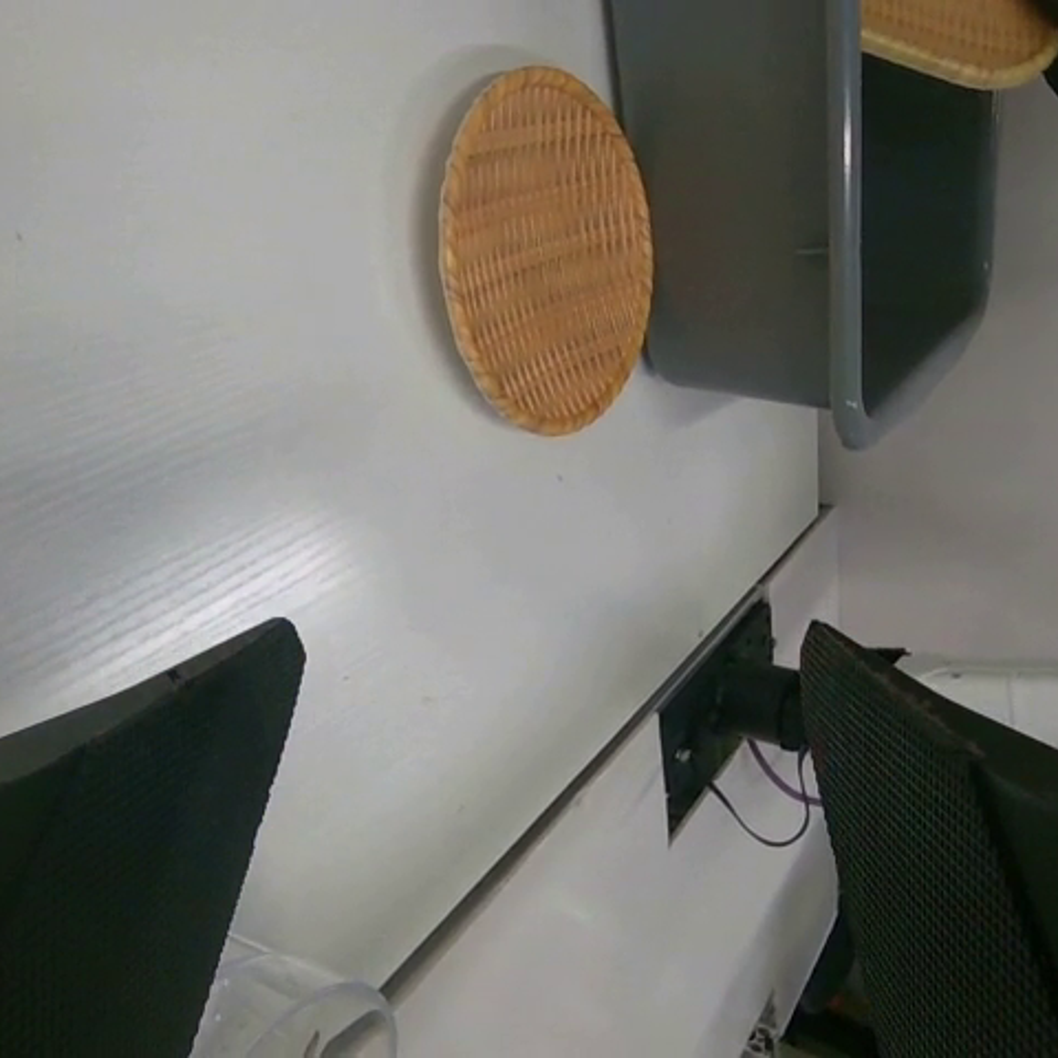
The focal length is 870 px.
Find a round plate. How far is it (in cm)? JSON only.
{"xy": [545, 247], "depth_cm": 44.7}
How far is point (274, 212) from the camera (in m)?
0.324
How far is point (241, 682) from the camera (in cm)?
12.2
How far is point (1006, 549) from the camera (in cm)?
83.3
